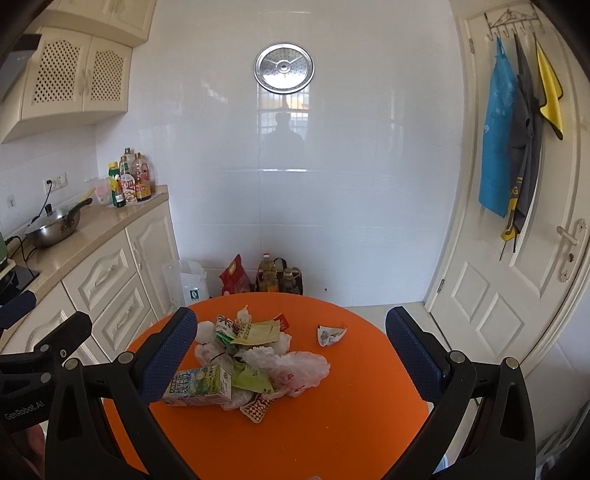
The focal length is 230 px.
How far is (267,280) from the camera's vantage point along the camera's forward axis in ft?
4.186

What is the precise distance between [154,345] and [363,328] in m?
0.455

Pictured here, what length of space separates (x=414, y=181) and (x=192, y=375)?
1346 millimetres

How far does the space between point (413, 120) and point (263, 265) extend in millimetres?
1199

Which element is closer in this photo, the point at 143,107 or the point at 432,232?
the point at 143,107

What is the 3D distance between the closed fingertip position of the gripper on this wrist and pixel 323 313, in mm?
390

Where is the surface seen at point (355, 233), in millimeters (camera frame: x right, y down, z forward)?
(391, -63, 1284)

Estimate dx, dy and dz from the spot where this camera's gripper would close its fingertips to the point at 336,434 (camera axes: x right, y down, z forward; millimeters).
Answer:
(70, 244, 114)

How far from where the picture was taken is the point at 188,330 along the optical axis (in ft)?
0.324

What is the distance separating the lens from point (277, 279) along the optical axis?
1.300 metres

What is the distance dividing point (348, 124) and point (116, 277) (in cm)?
130.7

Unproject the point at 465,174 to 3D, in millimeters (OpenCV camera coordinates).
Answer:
(1077, -420, 1025)

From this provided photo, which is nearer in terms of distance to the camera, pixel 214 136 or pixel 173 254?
pixel 214 136

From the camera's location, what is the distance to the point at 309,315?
48.7 centimetres

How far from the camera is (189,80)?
2.968 feet

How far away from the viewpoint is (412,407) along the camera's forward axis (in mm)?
265

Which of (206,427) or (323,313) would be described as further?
(323,313)

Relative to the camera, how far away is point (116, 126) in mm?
973

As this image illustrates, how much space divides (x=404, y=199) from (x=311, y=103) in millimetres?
746

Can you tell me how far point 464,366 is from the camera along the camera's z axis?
56 millimetres

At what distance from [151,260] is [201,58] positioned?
44.15 inches

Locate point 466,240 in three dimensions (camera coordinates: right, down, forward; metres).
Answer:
(1.074, -0.021, 1.066)

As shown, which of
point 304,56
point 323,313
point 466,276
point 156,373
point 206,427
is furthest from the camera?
point 466,276

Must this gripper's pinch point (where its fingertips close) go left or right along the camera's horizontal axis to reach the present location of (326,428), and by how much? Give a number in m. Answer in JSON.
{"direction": "right", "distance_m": 0.055}

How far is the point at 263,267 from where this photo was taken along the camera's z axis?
4.231 ft

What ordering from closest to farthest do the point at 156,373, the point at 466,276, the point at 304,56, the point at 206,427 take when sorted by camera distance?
the point at 156,373, the point at 206,427, the point at 304,56, the point at 466,276

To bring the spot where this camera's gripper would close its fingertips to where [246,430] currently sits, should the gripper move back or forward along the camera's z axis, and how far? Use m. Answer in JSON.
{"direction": "forward", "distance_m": 0.119}
